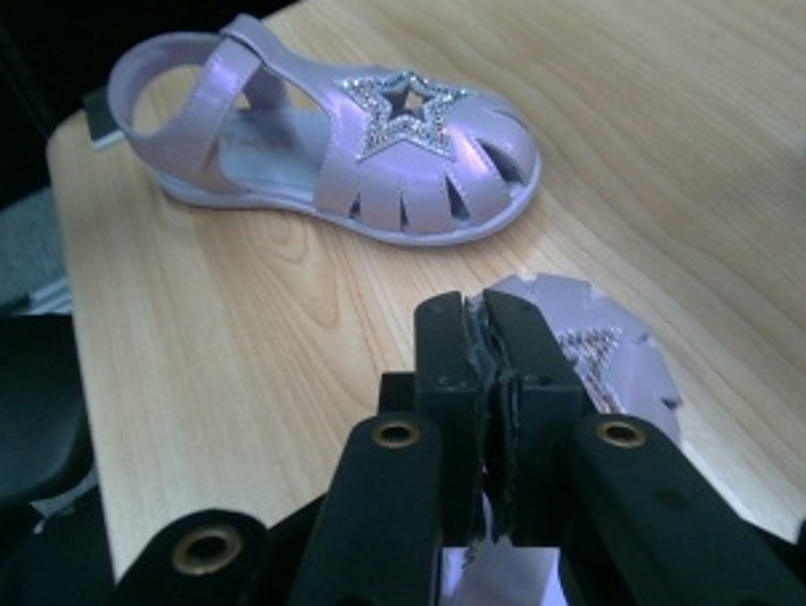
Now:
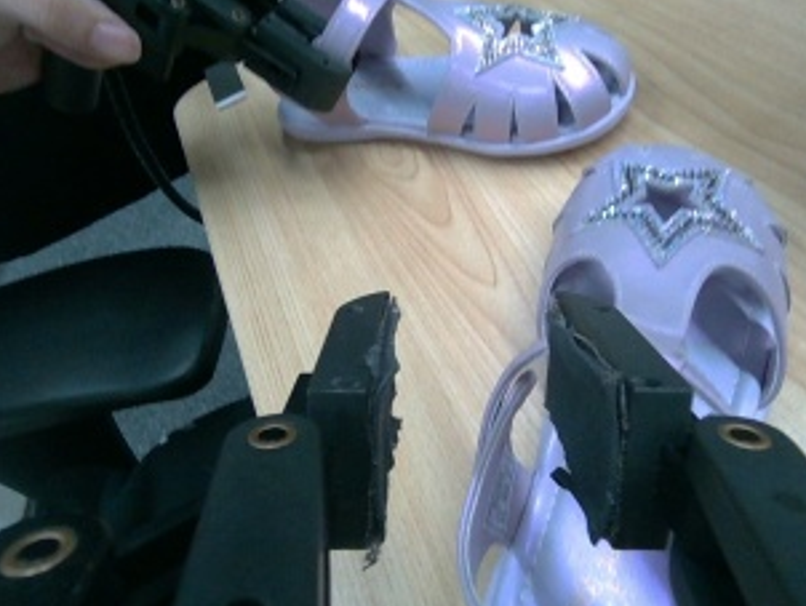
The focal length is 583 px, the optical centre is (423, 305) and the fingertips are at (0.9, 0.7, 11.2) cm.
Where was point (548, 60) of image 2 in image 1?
[438, 148]
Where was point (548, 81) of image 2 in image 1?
[439, 172]
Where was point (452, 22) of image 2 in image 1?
[331, 96]
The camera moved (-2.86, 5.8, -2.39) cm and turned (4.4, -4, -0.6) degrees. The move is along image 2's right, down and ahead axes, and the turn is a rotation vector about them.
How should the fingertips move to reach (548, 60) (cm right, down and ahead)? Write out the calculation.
Match in image 1: (438, 148)
Lens distortion: small
With the camera's turn undone = (438, 148) rotated by (-4.4, 4, 0.6) degrees = (480, 195)
Disparity in y = 195 − 60 = 135 px
Pixels from centre = 195 − 305 = -110 px
Depth = (focal length × move down − pixels from centre × move ahead) / disparity = (583 × 5.8 − (-110) × (-2.39)) / 135 = (3381.4 − 262.9) / 135 = 3118.5 / 135 = 23.1 cm
Right of the camera = (x − centre x) × depth / focal length = (548 − 423) × 23.1 / 583 = 5.0 cm
Down from the camera = (y − centre y) × depth / focal length = (60 − 305) × 23.1 / 583 = -9.7 cm
From the fingertips = (right, down, depth) − fingertips = (5.0, -9.7, 23.1) − (0.9, 0.7, 11.2) = (4.1, -10.4, 11.9) cm
Would the fingertips close on that exact spot? no
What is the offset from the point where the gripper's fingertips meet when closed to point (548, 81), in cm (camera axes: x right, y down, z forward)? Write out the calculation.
Match in image 1: (439, 172)
Lens distortion: small
With the camera's turn undone = (439, 172) rotated by (-4.4, 4, 0.6) degrees = (481, 218)
Disparity in y = 218 − 81 = 137 px
Pixels from centre = 218 − 305 = -87 px
Depth = (focal length × move down − pixels from centre × move ahead) / disparity = (583 × 5.8 − (-87) × (-2.39)) / 137 = (3381.4 − 207.93) / 137 = 3173.47 / 137 = 23.2 cm
Right of the camera = (x − centre x) × depth / focal length = (548 − 423) × 23.2 / 583 = 5.0 cm
Down from the camera = (y − centre y) × depth / focal length = (81 − 305) × 23.2 / 583 = -8.9 cm
From the fingertips = (right, down, depth) − fingertips = (5.0, -8.9, 23.2) − (0.9, 0.7, 11.2) = (4.1, -9.6, 12.0) cm
Would the fingertips close on that exact spot? no
